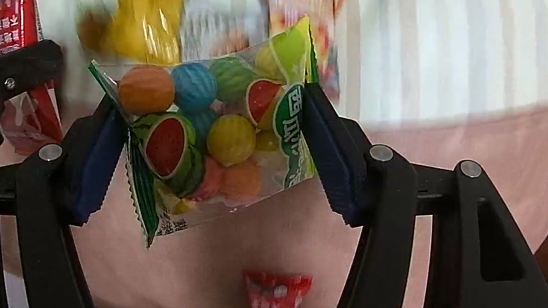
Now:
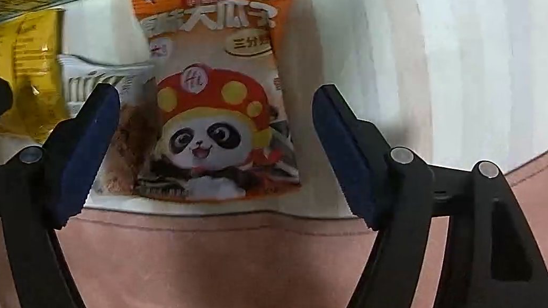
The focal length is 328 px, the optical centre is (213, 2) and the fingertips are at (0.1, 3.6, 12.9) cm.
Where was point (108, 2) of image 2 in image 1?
out of view
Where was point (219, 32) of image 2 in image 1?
[307, 1]
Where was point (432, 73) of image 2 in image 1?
[421, 55]
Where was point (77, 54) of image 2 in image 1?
out of view
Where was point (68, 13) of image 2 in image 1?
out of view
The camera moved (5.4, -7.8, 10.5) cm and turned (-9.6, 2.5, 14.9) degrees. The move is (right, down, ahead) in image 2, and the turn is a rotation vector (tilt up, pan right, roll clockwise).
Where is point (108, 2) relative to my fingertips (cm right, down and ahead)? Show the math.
In image 1: out of view, so can't triangulate
Depth ≈ 19.9 cm
Right of the camera ≈ -6.6 cm
Down from the camera ≈ 0.0 cm
Offset = (right, down, depth) - fingertips = (-6.6, 0.0, 19.9) - (0.1, 3.6, 12.9) = (-6.7, -3.6, 7.0) cm
If I closed now, would that point be between the fingertips? no
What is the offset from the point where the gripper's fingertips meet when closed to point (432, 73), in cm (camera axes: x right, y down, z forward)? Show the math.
In image 1: (421, 55)
Lens distortion: too large to triangulate
Depth ≈ 13.4 cm
Right of the camera ≈ 10.9 cm
Down from the camera ≈ 3.5 cm
Offset = (right, down, depth) - fingertips = (10.9, 3.5, 13.4) - (0.1, 3.6, 12.9) = (10.8, -0.1, 0.5) cm
If I closed now, would that point be between the fingertips? no
